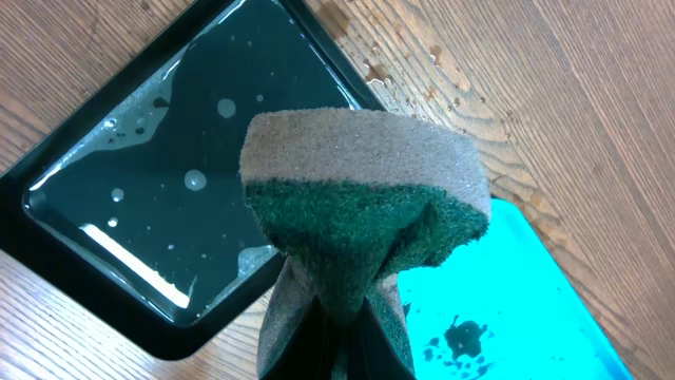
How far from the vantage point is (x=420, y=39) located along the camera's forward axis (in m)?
0.290

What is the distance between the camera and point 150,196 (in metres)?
0.276

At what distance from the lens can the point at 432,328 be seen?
0.363 metres

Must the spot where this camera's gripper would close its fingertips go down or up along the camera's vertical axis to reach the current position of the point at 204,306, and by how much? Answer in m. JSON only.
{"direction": "down", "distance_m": 0.071}

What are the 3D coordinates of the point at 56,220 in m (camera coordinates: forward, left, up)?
(0.266, 0.221, -0.023)

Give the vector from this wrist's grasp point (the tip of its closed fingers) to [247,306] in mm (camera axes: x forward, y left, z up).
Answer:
(187, 75, -62)

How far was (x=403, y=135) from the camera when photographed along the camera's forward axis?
0.235 feet

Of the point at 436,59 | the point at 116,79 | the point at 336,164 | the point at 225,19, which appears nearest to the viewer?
the point at 336,164

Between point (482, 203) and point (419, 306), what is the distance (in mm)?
304

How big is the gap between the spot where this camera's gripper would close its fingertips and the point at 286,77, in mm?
220

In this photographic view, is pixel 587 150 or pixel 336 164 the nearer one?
pixel 336 164

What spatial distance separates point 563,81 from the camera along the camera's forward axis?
32.4cm

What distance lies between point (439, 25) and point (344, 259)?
0.279m

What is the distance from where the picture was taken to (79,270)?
0.270 m

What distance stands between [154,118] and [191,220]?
0.281ft

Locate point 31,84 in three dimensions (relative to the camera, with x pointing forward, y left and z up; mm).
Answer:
(247, 224, 77)

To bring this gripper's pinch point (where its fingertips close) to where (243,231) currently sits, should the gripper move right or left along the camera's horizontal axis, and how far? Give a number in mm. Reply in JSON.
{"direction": "left", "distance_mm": 82}

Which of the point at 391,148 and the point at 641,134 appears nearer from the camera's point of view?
the point at 391,148

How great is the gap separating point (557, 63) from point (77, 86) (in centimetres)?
40.8

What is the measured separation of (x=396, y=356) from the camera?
0.063 metres

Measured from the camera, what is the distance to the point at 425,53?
0.964 feet

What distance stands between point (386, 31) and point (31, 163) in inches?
11.07

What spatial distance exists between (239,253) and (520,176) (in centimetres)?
28.1

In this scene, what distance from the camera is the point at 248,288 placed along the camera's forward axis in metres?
0.303

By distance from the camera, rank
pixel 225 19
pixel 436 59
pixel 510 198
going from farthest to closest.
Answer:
pixel 510 198 > pixel 436 59 > pixel 225 19

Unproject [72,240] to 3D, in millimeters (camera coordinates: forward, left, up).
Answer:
(272, 214, -39)

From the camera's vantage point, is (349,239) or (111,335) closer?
(349,239)
